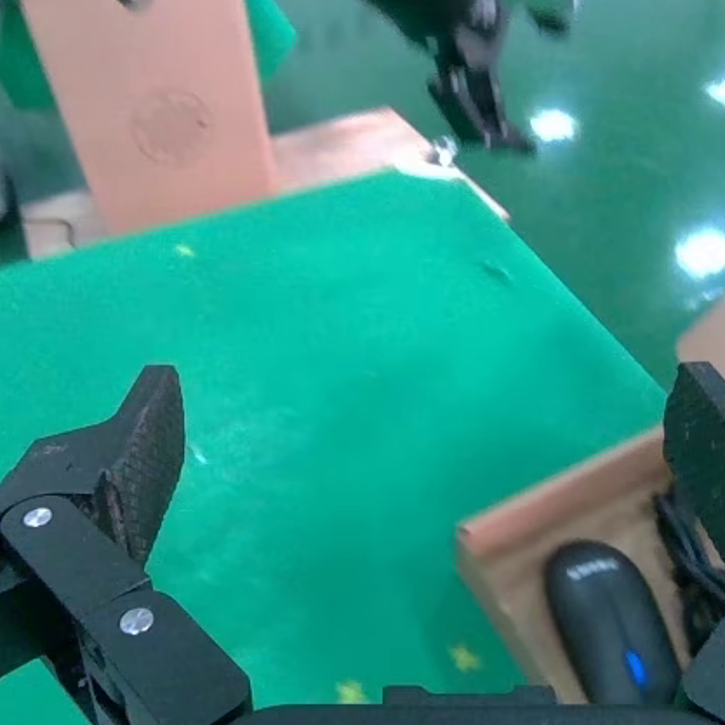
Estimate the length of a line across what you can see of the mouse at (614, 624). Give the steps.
Real span: about 6.1 cm
Edge pixels: (562, 644), (658, 608)
Apparent span = sqrt((658 - 562)^2 + (644 - 608)^2) = 103 px
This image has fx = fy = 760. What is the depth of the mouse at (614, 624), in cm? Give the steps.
Distance from the camera = focal length * real span / apparent span = 760 * 6.1 / 103 = 45.0 cm
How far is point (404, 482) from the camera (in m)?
0.542
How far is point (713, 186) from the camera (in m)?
1.817
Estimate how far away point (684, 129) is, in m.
2.006
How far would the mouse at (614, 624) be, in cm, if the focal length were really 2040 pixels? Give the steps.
Distance from the camera = focal length * real span / apparent span = 2040 * 6.1 / 103 = 120.8 cm
